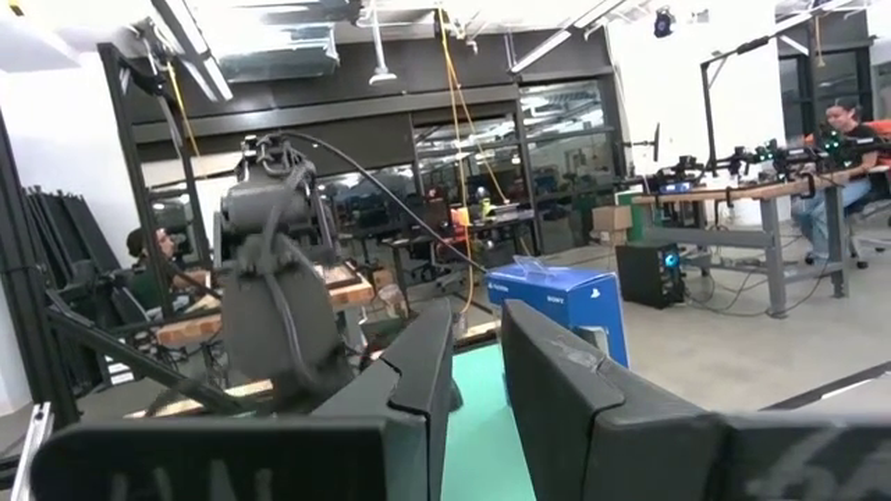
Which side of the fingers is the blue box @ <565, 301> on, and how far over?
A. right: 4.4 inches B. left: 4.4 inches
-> A. right: 4.4 inches
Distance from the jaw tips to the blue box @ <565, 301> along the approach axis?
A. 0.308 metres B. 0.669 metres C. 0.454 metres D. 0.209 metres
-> A. 0.308 metres
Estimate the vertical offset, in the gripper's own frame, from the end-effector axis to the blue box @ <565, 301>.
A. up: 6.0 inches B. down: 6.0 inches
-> B. down: 6.0 inches
